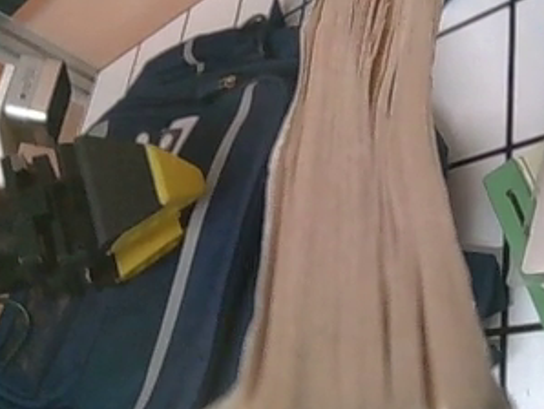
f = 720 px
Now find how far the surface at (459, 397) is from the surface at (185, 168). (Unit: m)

0.354 meters

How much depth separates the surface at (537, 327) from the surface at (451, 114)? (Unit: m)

0.097 meters

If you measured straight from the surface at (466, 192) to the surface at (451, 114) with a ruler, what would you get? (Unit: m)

0.057 meters

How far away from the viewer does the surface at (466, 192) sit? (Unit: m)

0.385 meters

